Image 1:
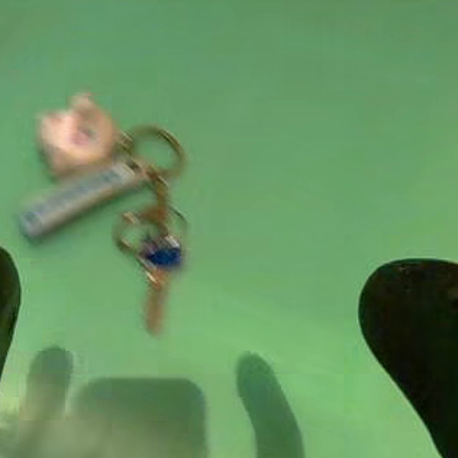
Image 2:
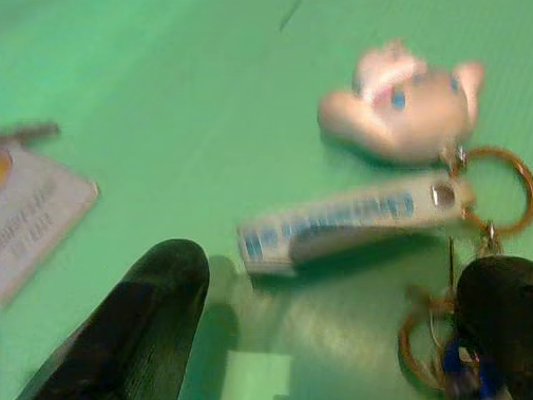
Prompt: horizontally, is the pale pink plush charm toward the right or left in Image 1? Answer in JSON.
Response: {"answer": "left"}

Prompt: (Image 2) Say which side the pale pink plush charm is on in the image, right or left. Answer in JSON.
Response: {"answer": "right"}

